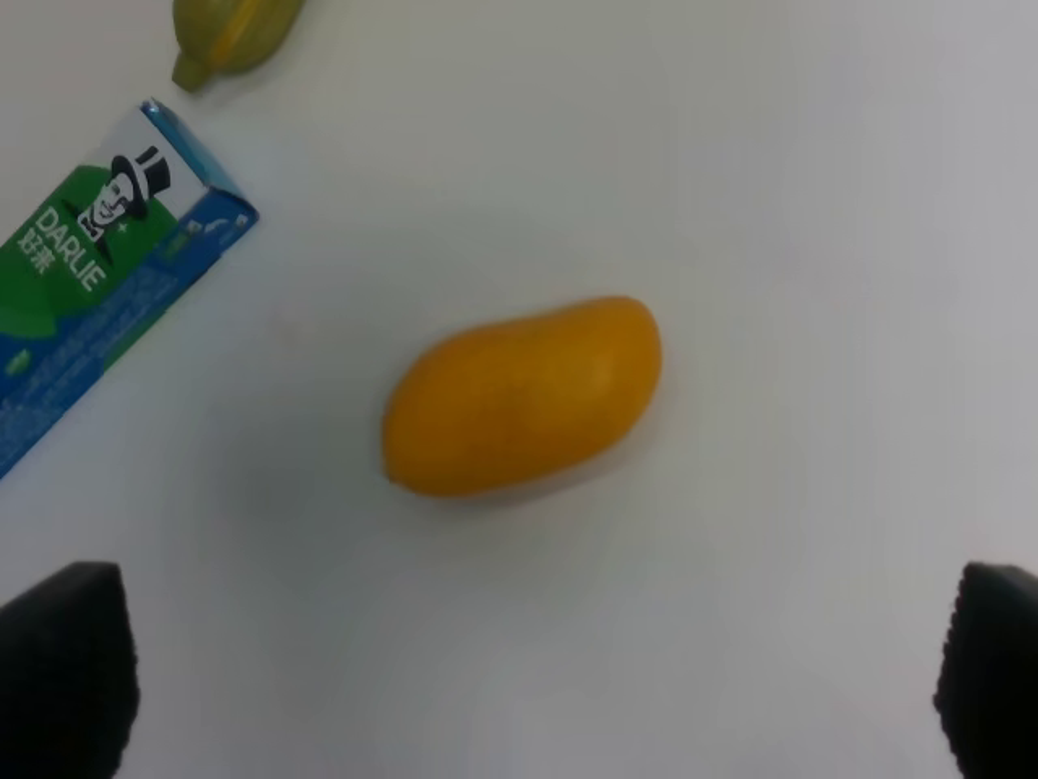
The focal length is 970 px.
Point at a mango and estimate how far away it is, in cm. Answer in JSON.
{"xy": [523, 393], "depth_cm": 36.1}
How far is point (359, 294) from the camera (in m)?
0.445
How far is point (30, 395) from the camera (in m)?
0.453
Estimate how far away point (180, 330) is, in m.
0.467
